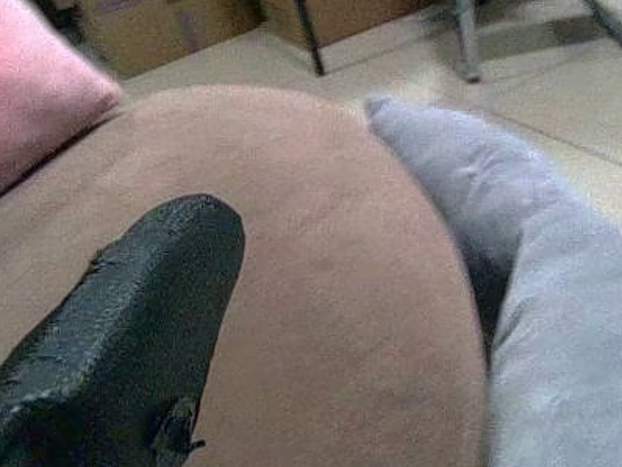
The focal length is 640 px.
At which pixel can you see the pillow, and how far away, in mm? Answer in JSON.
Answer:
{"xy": [602, 434], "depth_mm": 263}

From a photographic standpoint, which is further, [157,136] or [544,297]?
[157,136]

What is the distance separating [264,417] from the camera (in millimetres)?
287

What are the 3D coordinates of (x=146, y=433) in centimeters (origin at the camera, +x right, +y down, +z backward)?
(-1.7, 2.1, -7.2)

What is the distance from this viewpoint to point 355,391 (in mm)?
298

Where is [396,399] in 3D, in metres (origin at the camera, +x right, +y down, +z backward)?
(0.039, 0.076, -0.298)

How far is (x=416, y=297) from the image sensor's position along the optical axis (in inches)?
13.78

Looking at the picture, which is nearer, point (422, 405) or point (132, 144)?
point (422, 405)

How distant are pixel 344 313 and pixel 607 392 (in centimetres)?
13.0

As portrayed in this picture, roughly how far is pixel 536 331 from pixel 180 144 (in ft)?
1.102

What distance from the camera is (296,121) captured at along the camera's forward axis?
559mm

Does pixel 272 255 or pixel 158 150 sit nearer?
pixel 272 255

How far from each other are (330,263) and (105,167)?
253 millimetres

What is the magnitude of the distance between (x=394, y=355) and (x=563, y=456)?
0.090 m

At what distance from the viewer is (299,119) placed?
0.563 metres

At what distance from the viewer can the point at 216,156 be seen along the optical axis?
1.643 ft

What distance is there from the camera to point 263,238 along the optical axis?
1.270 ft

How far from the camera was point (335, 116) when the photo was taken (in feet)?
1.873
